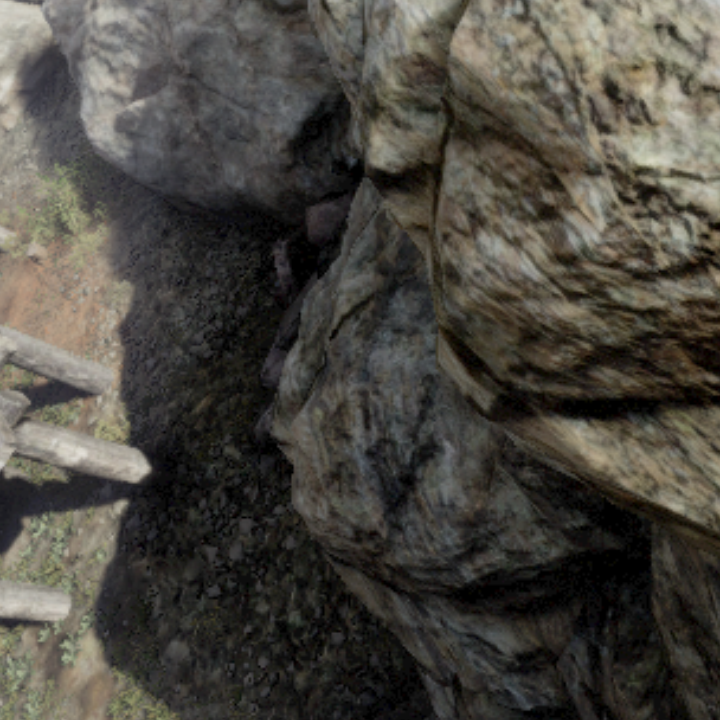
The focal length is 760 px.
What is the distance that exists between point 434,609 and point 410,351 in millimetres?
1897

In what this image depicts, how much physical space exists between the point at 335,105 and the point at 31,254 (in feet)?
24.5

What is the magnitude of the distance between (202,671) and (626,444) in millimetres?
8883

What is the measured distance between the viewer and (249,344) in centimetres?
1069

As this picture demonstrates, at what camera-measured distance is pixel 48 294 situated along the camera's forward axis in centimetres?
1402

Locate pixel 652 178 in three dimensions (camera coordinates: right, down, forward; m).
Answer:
(0.44, -0.27, 1.05)

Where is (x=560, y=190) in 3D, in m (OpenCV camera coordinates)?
(0.33, -0.28, 1.19)

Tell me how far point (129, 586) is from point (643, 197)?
10.5 meters

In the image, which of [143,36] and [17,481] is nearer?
[143,36]

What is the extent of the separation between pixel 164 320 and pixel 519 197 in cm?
1110

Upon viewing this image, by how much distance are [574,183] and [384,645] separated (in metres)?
7.60

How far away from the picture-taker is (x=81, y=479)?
1183 cm

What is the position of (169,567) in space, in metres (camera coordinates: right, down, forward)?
(-2.24, 2.52, 10.23)

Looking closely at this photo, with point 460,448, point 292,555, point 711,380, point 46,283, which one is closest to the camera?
point 711,380

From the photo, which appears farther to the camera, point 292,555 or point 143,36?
point 143,36

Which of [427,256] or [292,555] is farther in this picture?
[292,555]

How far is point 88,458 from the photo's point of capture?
9.78m

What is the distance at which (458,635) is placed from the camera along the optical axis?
5.54 meters

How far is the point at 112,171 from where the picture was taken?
13742 millimetres

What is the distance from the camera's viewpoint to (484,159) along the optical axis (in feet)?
4.42

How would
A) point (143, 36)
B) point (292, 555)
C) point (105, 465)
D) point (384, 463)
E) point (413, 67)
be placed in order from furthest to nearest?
point (143, 36) → point (105, 465) → point (292, 555) → point (384, 463) → point (413, 67)

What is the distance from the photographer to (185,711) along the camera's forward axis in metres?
9.34

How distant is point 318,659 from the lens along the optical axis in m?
8.48
